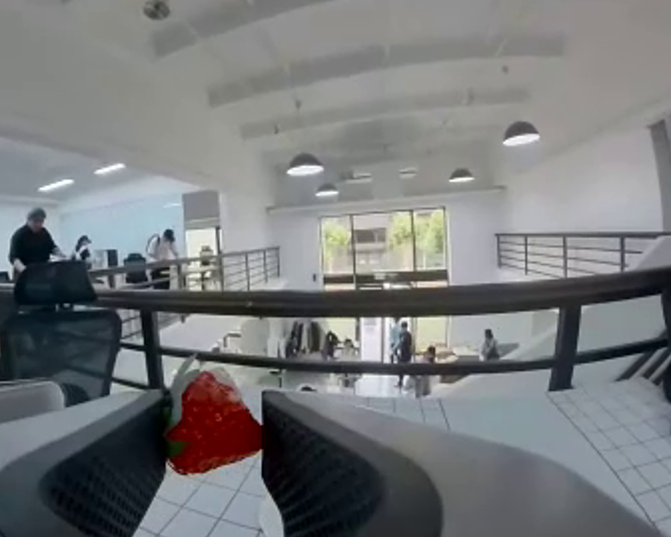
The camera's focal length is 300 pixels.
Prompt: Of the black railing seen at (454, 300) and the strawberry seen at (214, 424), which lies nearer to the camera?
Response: The strawberry

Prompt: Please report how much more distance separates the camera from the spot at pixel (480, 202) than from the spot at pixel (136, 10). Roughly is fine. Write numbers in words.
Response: Four hundred sixty centimetres

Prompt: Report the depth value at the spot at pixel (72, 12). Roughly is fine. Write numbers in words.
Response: One hundred forty-five centimetres

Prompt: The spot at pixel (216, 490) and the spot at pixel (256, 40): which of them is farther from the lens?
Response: The spot at pixel (256, 40)

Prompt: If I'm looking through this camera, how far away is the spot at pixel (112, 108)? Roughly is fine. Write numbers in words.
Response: Two hundred twenty-three centimetres

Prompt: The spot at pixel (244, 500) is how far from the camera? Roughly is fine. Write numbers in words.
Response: Forty-three centimetres

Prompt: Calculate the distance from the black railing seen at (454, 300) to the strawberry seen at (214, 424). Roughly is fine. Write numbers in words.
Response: Eighty-five centimetres

